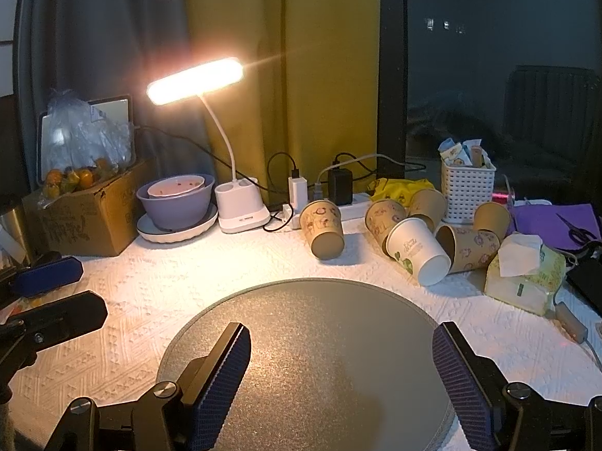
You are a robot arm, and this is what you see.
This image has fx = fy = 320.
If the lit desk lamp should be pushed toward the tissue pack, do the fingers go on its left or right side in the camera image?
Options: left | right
left
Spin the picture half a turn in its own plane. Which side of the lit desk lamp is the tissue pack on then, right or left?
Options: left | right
left
